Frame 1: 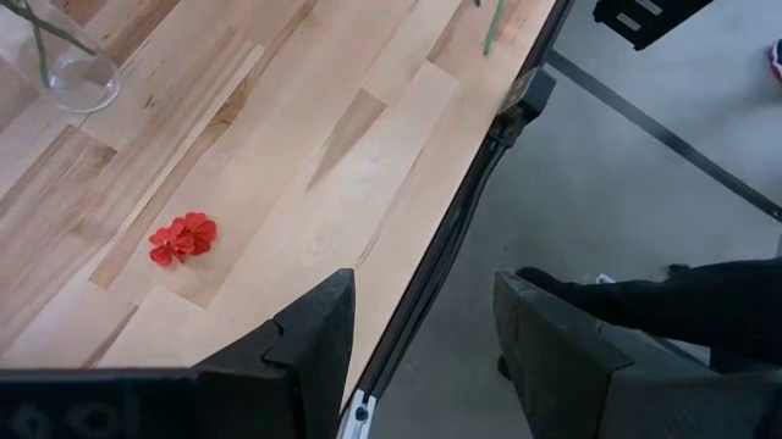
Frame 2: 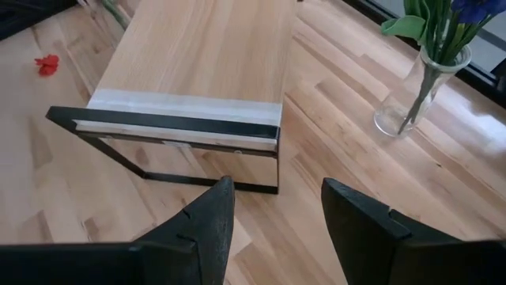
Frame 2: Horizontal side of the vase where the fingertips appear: left
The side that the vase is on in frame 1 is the left.
